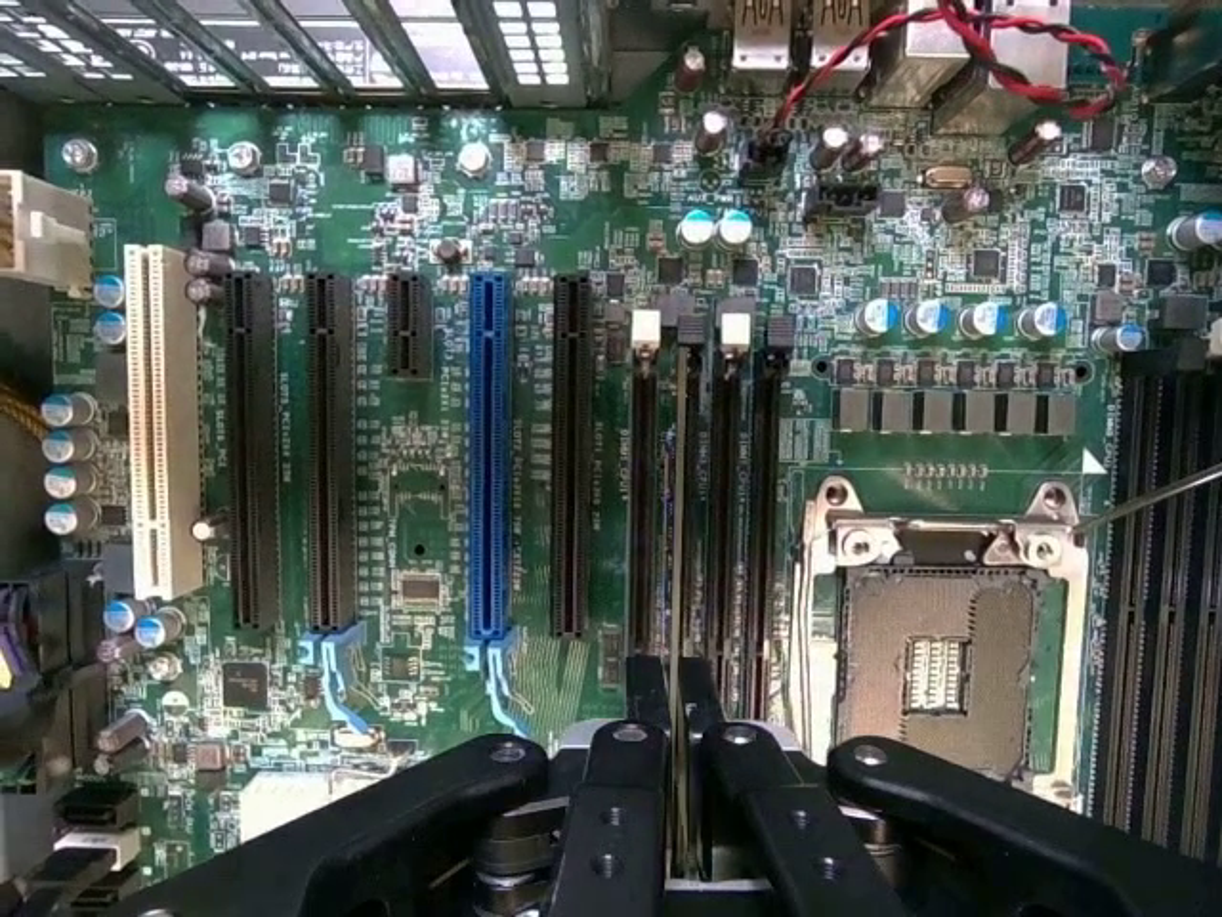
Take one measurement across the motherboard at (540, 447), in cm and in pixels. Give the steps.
Real size ≈ 27.2 cm
Opposite edges: (49, 485), (1117, 404)
Size in pixels = √((1117 − 49)² + (485 − 404)²) = 1071 px
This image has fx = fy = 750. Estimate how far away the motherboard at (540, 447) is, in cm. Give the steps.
Depth = focal length × real size ÷ size in pixels = 750 × 27.2 ÷ 1071 = 19.0 cm
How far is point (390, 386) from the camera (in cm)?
19.4
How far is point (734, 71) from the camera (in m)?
0.17
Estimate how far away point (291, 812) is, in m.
0.20
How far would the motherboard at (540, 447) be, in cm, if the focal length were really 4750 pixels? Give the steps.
Depth = focal length × real size ÷ size in pixels = 4750 × 27.2 ÷ 1071 = 120.6 cm
